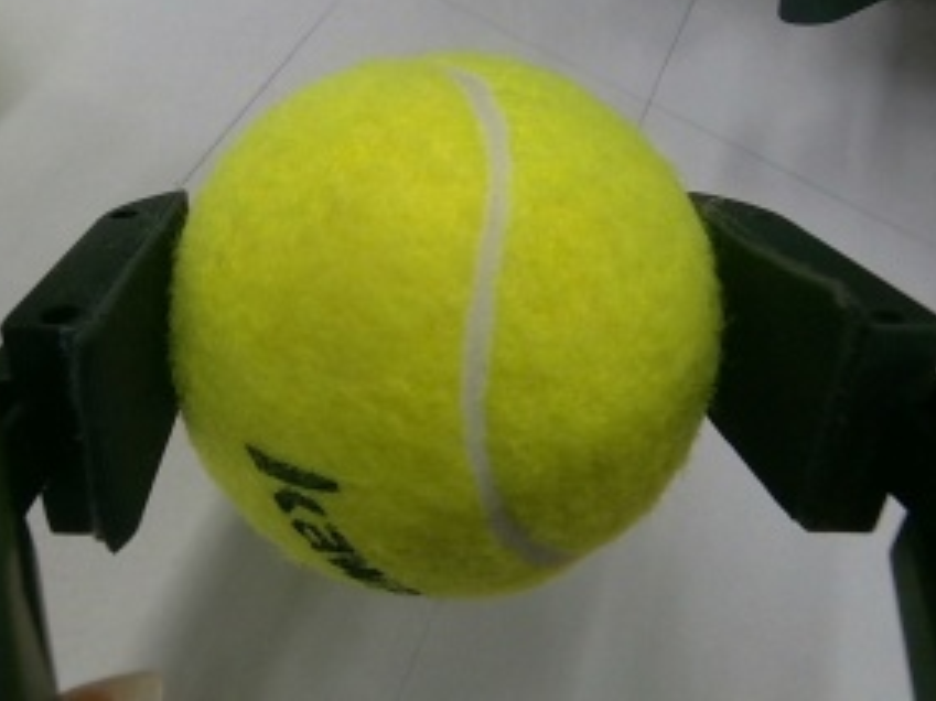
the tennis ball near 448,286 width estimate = 5.5cm
